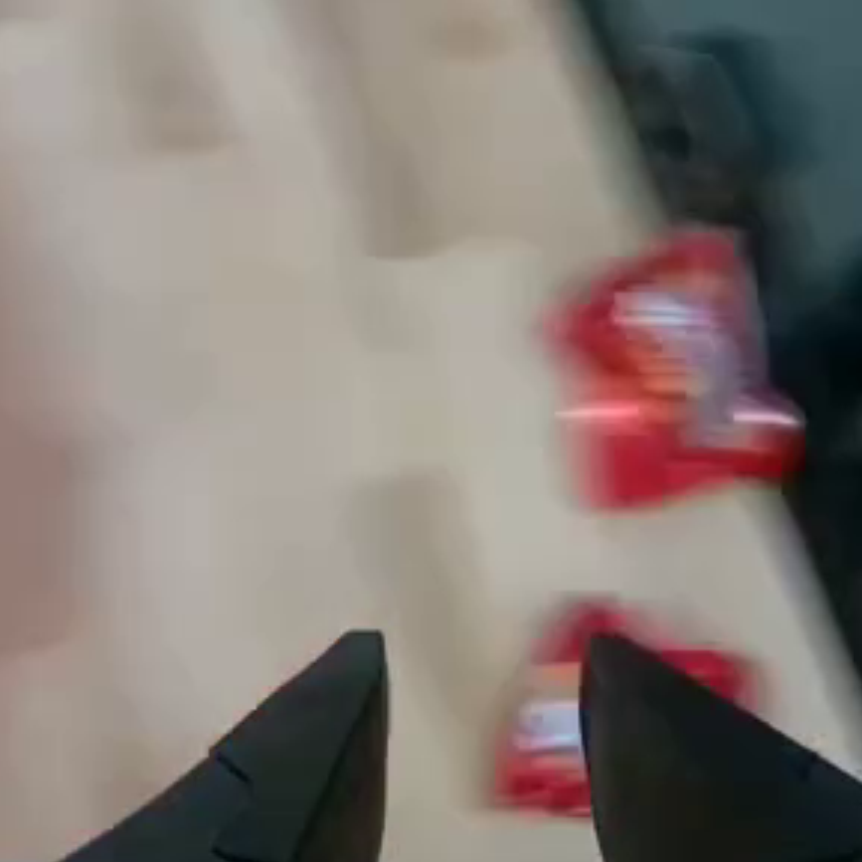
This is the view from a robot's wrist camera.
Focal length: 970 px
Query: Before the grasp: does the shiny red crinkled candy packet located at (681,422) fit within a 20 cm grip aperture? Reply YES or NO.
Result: YES
